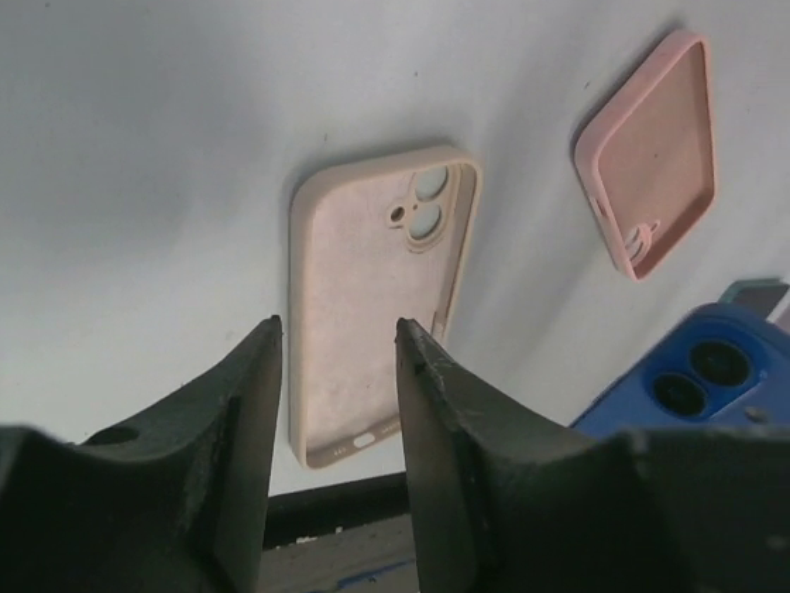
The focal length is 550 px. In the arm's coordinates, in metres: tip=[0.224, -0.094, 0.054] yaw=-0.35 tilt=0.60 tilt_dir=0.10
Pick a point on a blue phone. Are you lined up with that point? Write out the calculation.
Blue phone: pixel (720, 370)
Going straight down, the gripper lands at: (262, 247)
Error right in the picture ≈ 0.087 m
Error up in the picture ≈ -0.010 m
Picture right, in the arm's axes = (cos(yaw), sin(yaw)) = (cos(-0.35), sin(-0.35)) = (0.939, -0.343)
Picture up, in the arm's axes = (-sin(yaw), cos(yaw)) = (0.343, 0.939)
Move = error right · picture right + error up · picture up = 0.087 · (0.939, -0.343) + (-0.010) · (0.343, 0.939) = (0.078, -0.039) m
Target = tip + move = (0.224, -0.094) + (0.078, -0.039) = (0.302, -0.133) m
Distance to move = √(0.078² + (-0.039)²) = 0.087 m
Lined up (within 0.02 m)? 0.087 ≥ 0.02, so no
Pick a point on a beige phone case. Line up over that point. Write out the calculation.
Beige phone case: pixel (364, 271)
Going straight down, the gripper lands at: (262, 247)
Error right in the picture ≈ 0.041 m
Error up in the picture ≈ -0.025 m
Picture right, in the arm's axes = (cos(yaw), sin(yaw)) = (cos(-0.35), sin(-0.35)) = (0.939, -0.343)
Picture up, in the arm's axes = (-sin(yaw), cos(yaw)) = (0.343, 0.939)
Move = error right · picture right + error up · picture up = 0.041 · (0.939, -0.343) + (-0.025) · (0.343, 0.939) = (0.030, -0.038) m
Target = tip + move = (0.224, -0.094) + (0.030, -0.038) = (0.254, -0.132) m
Distance to move = √(0.030² + (-0.038)²) = 0.048 m
Lined up before the move (within 0.02 m)? 0.048 ≥ 0.02, so no
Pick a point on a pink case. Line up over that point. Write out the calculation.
Pink case: pixel (643, 156)
Going straight down, the gripper lands at: (262, 247)
Error right in the picture ≈ 0.205 m
Error up in the picture ≈ -0.016 m (as if seen from straight overhead; perspective puts the point's pixel above the landing spot)
Picture right, in the arm's axes = (cos(yaw), sin(yaw)) = (cos(-0.35), sin(-0.35)) = (0.939, -0.343)
Picture up, in the arm's axes = (-sin(yaw), cos(yaw)) = (0.343, 0.939)
Move = error right · picture right + error up · picture up = 0.205 · (0.939, -0.343) + (-0.016) · (0.343, 0.939) = (0.187, -0.085) m
Target = tip + move = (0.224, -0.094) + (0.187, -0.085) = (0.411, -0.179) m
Distance to move = √(0.187² + (-0.085)²) = 0.205 m
Lined up before the move (within 0.02 m)? 0.205 ≥ 0.02, so no
